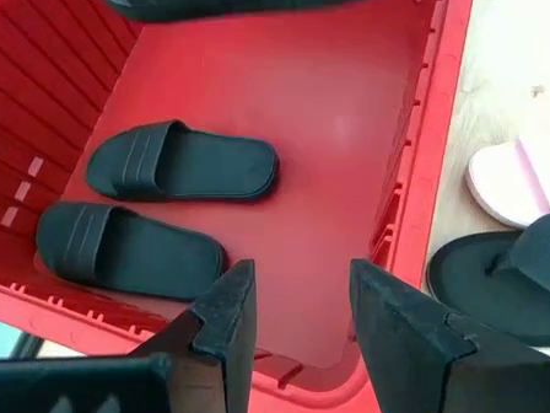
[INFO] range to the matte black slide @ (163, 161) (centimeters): 45.7
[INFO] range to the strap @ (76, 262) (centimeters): 41.9
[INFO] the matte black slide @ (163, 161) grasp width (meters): 0.095
